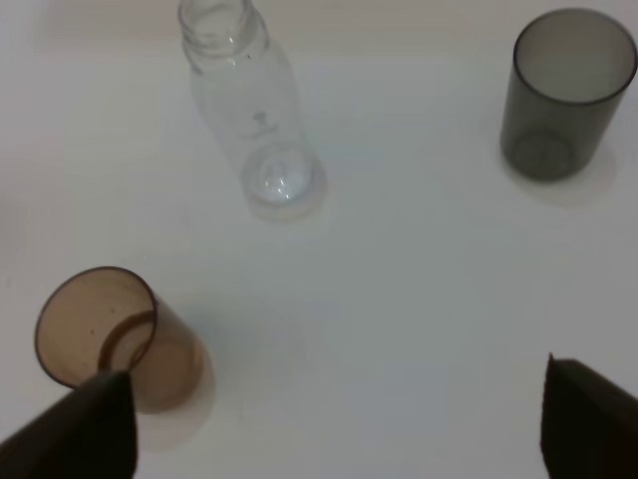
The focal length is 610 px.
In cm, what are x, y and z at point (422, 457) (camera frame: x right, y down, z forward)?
(6.3, 13.5, 38.1)

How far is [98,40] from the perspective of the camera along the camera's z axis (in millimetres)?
548

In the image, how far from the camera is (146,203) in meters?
0.477

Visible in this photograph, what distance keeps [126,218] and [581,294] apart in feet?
1.105

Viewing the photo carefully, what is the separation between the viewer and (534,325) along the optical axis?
16.06 inches

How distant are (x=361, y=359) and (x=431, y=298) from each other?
6.5cm

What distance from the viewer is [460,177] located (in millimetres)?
459

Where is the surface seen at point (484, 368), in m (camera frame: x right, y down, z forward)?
(0.107, 0.084, 0.399)

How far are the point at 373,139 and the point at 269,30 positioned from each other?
0.474ft

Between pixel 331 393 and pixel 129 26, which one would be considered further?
pixel 129 26

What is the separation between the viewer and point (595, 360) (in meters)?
0.395

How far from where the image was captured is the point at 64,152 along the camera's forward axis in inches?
19.79

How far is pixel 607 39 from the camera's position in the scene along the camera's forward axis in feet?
1.311

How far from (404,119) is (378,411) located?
22.8cm

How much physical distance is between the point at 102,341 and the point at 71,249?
10.3cm

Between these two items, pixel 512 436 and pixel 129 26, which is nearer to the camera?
pixel 512 436

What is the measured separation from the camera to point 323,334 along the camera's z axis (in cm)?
42.0

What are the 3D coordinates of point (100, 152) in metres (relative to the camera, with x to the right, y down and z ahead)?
(-0.181, -0.072, 0.500)

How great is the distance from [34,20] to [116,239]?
0.248 metres

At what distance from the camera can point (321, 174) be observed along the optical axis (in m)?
0.471

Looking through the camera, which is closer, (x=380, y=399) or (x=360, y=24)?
(x=380, y=399)
